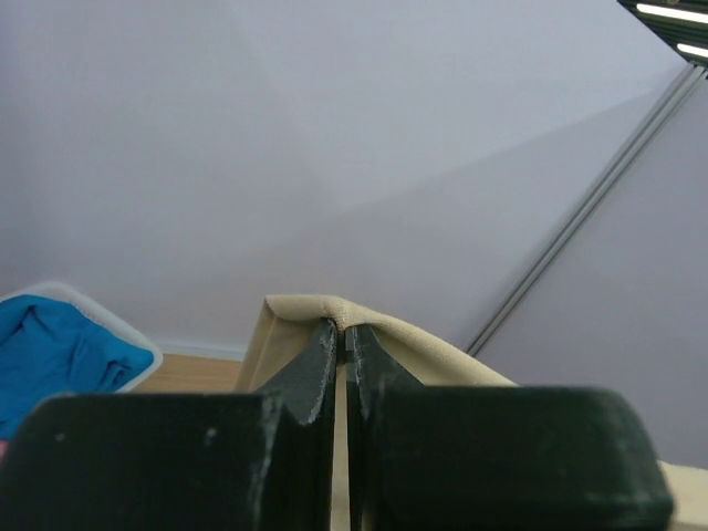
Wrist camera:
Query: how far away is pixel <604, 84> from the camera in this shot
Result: 85.1 cm
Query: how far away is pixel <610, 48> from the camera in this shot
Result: 80.7 cm
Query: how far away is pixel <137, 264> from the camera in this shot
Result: 78.9 cm
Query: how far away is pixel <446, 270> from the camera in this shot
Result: 103.6 cm
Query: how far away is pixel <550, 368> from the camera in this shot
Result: 102.8 cm
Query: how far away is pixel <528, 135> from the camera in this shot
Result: 87.3 cm
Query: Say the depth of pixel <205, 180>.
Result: 73.4 cm
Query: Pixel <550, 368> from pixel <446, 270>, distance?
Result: 34.1 cm
